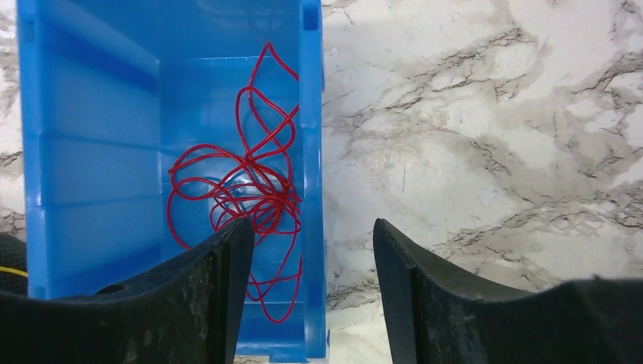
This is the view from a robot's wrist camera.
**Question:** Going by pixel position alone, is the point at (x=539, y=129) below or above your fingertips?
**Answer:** In the photo, the point at (x=539, y=129) is above the fingertips.

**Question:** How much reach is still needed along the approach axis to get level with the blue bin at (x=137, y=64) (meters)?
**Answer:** Close to 0.143 meters.

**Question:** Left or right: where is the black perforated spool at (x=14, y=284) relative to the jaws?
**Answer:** Left, I think.

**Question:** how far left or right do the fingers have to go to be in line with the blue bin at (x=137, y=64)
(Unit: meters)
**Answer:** 0.133 meters left, more or less.

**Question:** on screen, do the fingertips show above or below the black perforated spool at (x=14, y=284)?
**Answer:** In the image, the fingertips are above the black perforated spool at (x=14, y=284).

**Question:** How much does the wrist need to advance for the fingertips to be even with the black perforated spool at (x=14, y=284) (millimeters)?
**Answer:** That'd be 28 millimeters.

